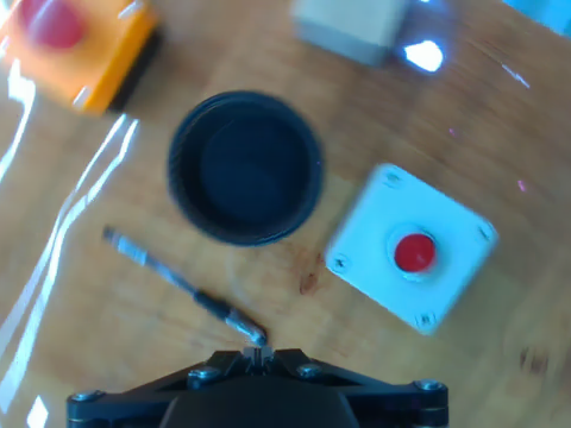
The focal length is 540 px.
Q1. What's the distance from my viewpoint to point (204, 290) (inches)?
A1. 14.0 inches

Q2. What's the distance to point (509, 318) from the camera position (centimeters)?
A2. 35.9 centimeters

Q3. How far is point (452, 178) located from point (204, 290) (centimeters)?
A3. 17.7 centimeters

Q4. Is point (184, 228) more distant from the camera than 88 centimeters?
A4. no

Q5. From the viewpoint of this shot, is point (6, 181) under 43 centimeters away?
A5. yes

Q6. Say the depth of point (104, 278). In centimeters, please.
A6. 35.3 centimeters

